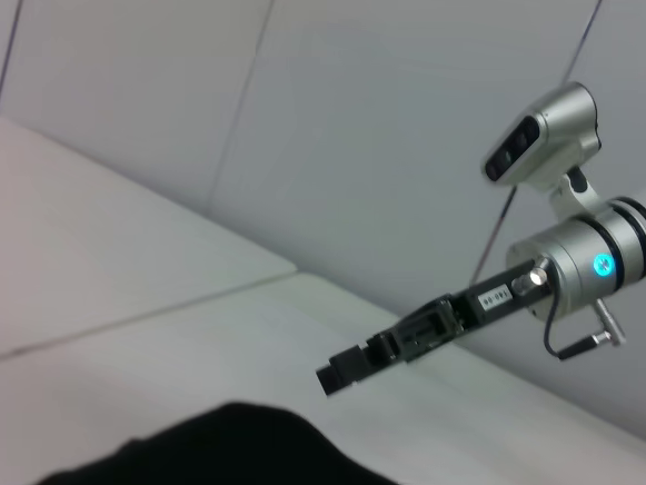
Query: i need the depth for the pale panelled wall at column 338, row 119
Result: 86.7 cm
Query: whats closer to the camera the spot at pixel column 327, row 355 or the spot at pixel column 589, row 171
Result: The spot at pixel column 327, row 355
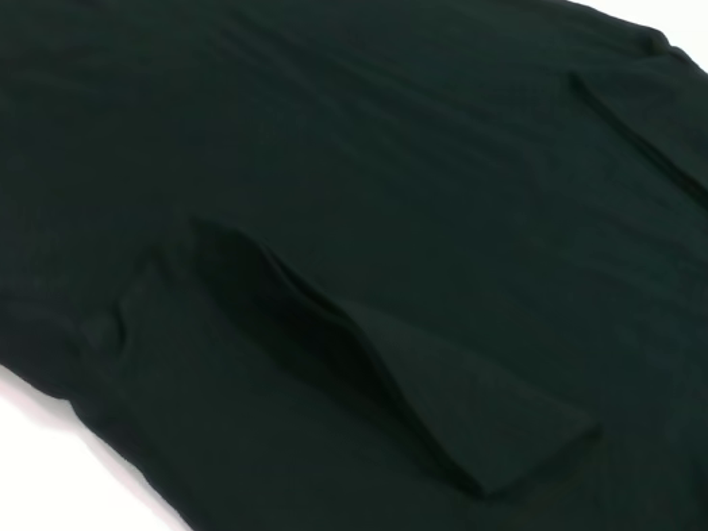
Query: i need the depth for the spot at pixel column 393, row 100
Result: 47.2 cm
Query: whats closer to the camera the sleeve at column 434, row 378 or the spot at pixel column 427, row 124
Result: The sleeve at column 434, row 378
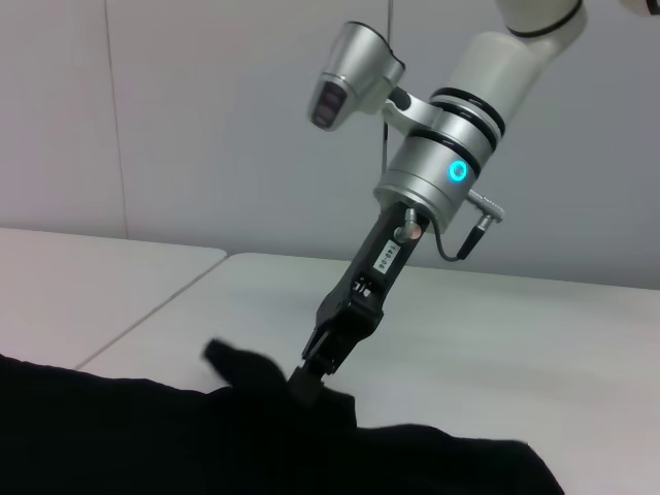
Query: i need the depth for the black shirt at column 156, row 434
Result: 45.4 cm
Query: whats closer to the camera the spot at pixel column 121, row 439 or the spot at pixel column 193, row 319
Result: The spot at pixel column 121, row 439
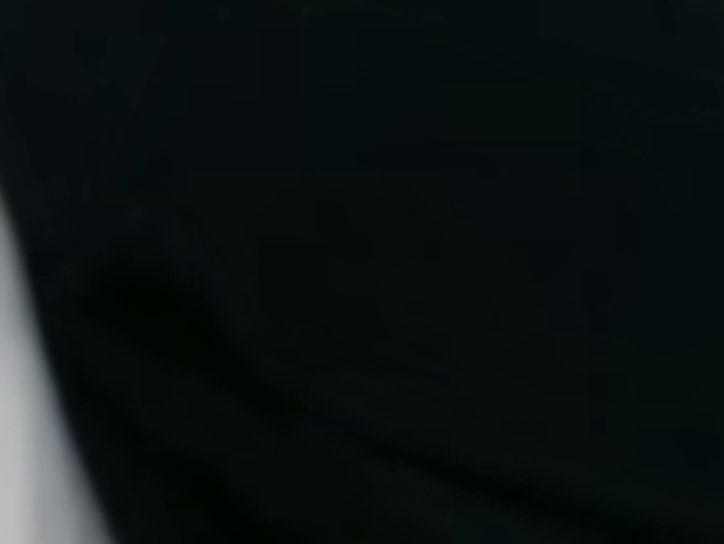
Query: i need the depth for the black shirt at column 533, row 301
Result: 36.8 cm
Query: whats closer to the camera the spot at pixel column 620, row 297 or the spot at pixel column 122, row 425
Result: The spot at pixel column 122, row 425
